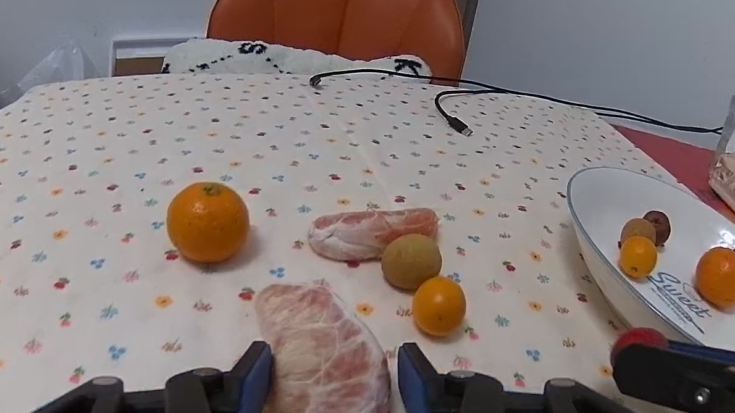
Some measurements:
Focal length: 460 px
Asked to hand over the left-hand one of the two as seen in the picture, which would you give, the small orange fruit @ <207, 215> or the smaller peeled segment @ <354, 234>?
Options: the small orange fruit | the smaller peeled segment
the small orange fruit
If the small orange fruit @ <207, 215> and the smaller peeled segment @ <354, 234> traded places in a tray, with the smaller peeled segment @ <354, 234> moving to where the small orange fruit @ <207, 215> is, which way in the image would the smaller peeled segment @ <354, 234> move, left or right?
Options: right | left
left
